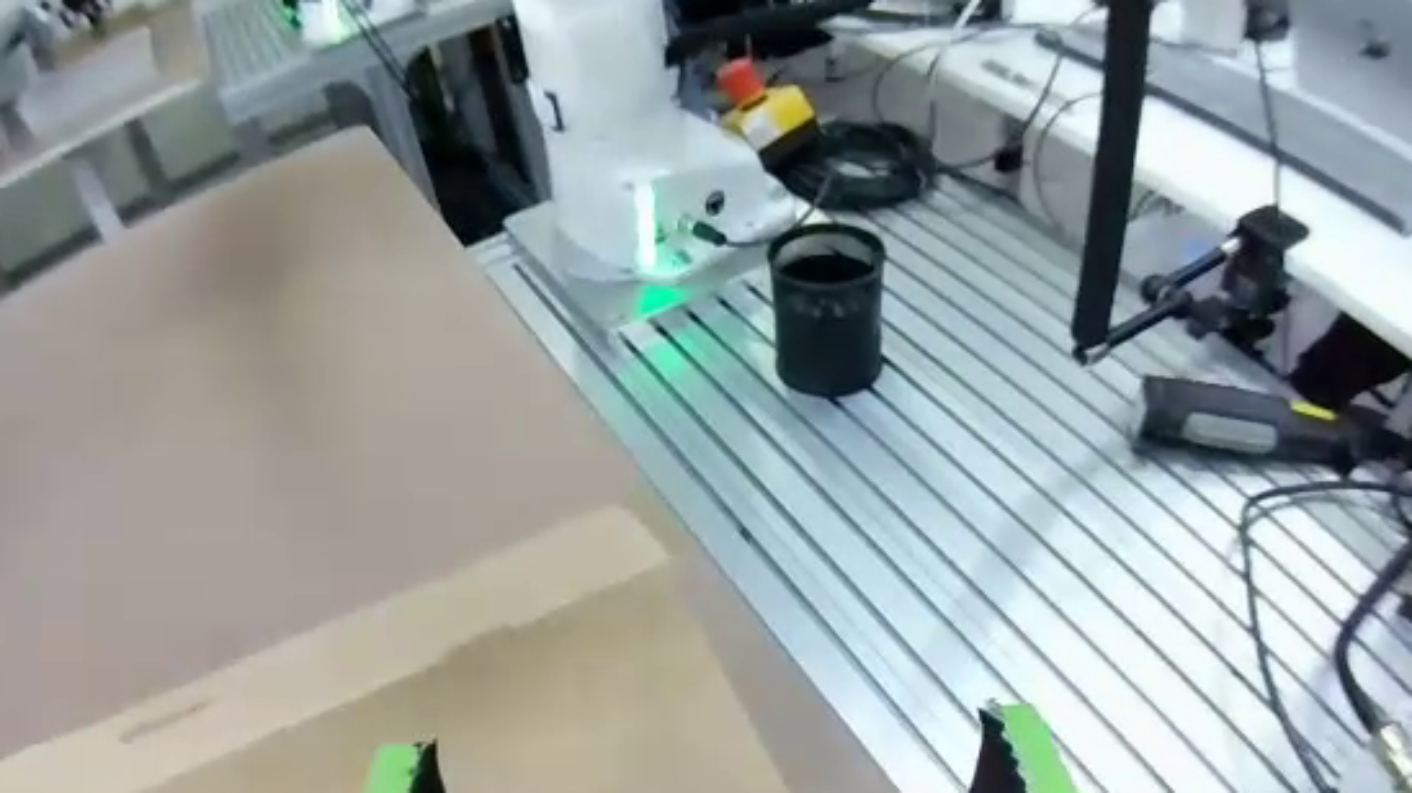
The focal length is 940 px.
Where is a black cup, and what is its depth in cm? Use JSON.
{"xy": [828, 307], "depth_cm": 61.4}
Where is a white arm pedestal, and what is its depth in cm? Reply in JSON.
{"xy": [601, 86], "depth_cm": 66.2}
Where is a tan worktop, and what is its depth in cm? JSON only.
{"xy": [168, 449], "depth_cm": 50.4}
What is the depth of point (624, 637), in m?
0.379
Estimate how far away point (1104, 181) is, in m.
0.431
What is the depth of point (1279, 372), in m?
0.606
